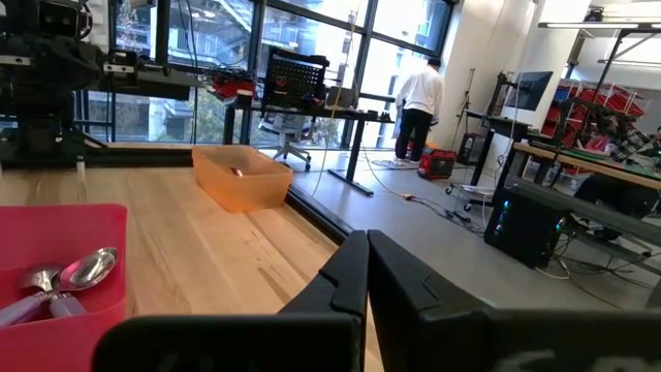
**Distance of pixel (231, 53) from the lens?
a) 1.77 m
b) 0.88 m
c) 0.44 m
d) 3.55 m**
d

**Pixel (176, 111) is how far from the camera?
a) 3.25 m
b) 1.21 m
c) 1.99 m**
a

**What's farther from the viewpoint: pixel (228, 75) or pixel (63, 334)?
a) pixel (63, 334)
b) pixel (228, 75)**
b

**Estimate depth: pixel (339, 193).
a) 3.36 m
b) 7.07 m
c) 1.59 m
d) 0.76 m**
a

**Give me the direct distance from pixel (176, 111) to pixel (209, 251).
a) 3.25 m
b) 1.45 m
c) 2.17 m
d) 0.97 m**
a

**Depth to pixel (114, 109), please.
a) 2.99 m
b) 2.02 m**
a

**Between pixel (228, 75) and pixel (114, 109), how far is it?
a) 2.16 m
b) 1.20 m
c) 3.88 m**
b

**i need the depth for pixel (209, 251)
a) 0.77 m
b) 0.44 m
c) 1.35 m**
b

